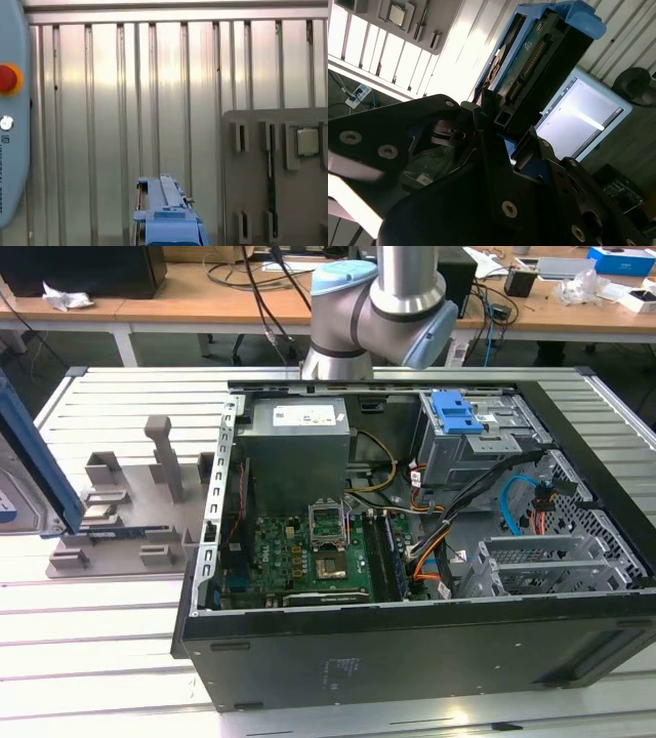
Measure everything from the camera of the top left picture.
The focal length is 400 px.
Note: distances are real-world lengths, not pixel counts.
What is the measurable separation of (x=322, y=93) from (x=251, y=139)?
110 millimetres

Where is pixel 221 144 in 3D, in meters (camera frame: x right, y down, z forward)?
(0.071, 0.027, 0.496)

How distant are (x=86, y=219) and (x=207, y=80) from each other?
0.753 ft

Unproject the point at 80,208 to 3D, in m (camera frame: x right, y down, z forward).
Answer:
(-0.104, 0.106, 0.483)

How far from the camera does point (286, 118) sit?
0.495 metres

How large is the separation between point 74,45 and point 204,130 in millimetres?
193

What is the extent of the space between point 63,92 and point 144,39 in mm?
120

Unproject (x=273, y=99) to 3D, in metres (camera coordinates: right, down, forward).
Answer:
(0.138, -0.029, 0.503)

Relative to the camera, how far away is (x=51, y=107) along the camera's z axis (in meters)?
0.482

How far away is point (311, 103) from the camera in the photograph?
0.509m

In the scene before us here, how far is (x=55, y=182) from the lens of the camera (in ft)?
1.580

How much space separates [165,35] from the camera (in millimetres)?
494

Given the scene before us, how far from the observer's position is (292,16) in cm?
50.7

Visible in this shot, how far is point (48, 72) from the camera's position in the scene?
0.482m

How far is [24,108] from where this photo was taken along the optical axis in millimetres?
440

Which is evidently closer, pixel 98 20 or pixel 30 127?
pixel 30 127

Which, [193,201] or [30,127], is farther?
[193,201]

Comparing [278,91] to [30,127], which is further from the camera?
[278,91]

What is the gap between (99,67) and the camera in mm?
487

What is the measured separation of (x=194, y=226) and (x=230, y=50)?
403mm

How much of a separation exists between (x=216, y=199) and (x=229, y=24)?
21.9 centimetres
